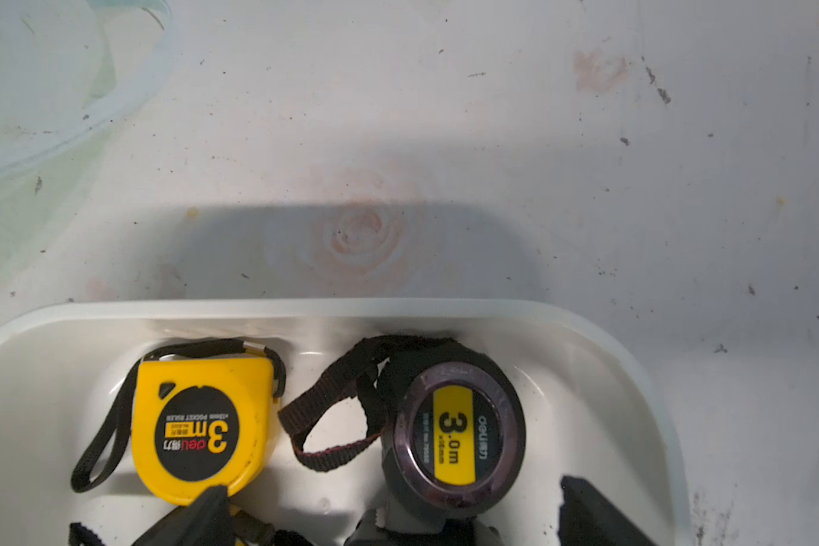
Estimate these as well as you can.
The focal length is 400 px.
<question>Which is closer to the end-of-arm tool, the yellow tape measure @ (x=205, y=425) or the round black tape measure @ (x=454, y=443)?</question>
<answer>the round black tape measure</answer>
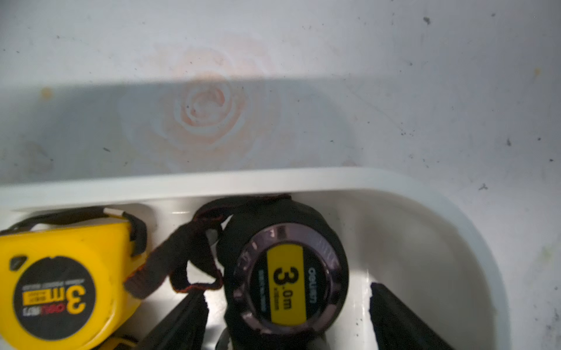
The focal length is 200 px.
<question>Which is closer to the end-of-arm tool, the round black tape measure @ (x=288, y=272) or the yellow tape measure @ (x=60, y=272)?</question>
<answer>the round black tape measure</answer>
